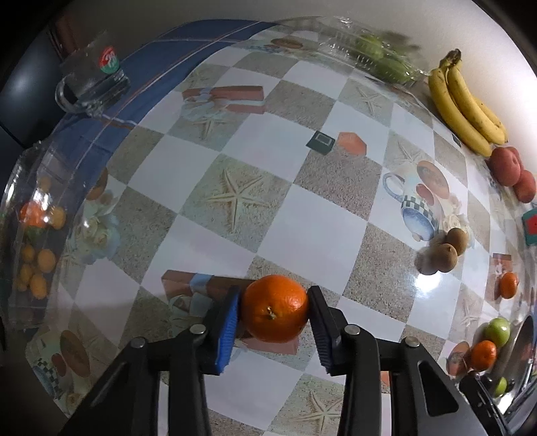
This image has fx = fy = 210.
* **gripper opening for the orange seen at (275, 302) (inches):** 1.4
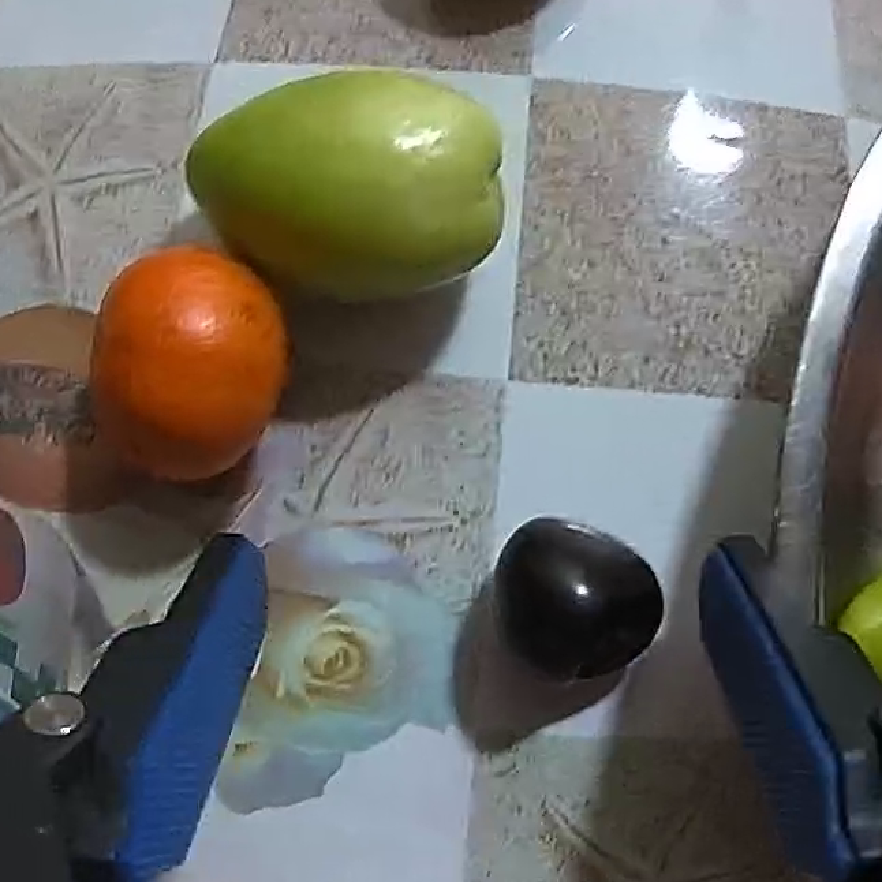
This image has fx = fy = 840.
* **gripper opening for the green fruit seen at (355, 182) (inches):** 1.4
